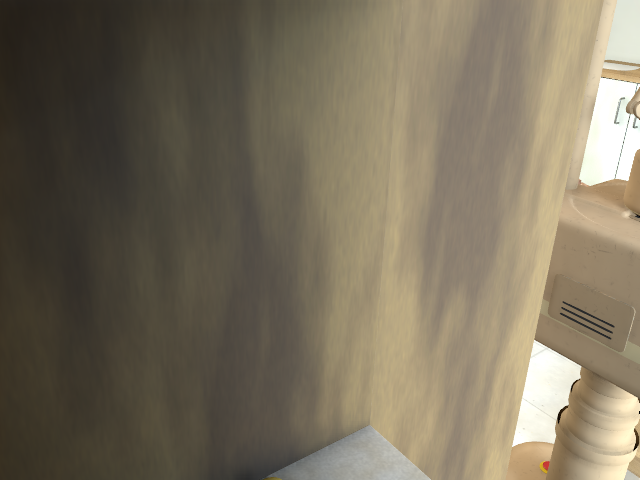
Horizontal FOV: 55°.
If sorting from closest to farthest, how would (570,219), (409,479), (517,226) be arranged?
(409,479)
(517,226)
(570,219)

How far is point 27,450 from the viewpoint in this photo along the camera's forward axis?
0.40 meters

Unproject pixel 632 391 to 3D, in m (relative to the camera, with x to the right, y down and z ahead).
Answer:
(0.571, 0.277, 1.114)

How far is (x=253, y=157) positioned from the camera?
42.3 centimetres

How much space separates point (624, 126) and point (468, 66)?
2.80 meters

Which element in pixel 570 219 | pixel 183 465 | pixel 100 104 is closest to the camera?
pixel 100 104

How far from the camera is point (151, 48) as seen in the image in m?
0.35

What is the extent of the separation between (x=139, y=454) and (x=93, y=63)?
0.28 metres

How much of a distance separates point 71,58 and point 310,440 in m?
0.39

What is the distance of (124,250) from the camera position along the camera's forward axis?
1.282 feet

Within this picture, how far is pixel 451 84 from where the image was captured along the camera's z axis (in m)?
0.54

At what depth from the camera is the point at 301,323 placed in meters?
0.51

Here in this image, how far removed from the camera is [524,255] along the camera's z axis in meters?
0.71

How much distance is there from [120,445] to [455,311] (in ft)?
1.24

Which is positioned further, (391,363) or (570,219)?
(570,219)

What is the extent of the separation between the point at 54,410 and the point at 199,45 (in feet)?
0.83

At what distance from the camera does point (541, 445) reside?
170.9cm

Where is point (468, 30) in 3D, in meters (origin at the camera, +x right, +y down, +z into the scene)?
(0.129, -0.181, 0.528)

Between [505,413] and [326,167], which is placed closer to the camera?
[326,167]

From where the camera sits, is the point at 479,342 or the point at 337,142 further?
the point at 479,342

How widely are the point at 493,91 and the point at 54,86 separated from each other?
0.40 meters

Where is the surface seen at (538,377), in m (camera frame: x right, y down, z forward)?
(0.866, 0.545, 2.417)

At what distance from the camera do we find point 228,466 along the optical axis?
1.697 ft
